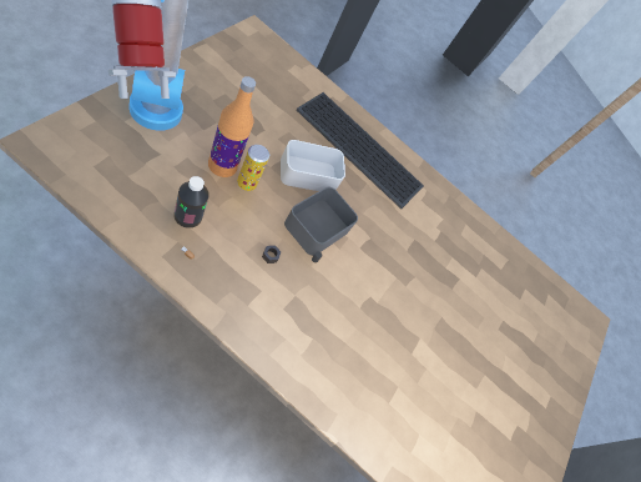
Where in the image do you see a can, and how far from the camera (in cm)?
(253, 167), 118.1 cm

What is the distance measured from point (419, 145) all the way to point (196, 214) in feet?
5.739

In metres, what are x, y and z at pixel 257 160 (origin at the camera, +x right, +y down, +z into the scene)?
(-0.148, -0.191, 1.159)

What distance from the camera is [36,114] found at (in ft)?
6.239

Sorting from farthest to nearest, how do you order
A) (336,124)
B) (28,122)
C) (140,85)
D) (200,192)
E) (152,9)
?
(28,122)
(336,124)
(140,85)
(200,192)
(152,9)

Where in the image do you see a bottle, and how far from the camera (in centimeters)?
[191, 202], 107.6 centimeters

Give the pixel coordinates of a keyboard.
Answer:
(361, 149)

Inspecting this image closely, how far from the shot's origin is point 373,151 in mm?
1476

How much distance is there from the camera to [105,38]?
2.193 meters

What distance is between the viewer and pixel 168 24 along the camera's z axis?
1026mm

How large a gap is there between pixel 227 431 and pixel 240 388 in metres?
0.139

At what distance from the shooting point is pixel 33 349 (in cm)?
152.8

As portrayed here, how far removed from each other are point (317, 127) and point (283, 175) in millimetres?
235

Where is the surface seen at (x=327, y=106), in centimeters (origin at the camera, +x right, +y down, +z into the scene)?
(2.3, -41.4, 149.8)

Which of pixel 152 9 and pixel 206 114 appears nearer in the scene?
pixel 152 9

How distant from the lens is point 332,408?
1.078 meters

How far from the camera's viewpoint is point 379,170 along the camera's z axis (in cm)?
144.8

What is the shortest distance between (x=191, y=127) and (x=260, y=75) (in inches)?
12.42

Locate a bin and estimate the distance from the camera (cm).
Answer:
[312,164], 138.6 cm

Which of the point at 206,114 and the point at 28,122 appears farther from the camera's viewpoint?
the point at 28,122

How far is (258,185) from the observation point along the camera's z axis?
1290 millimetres
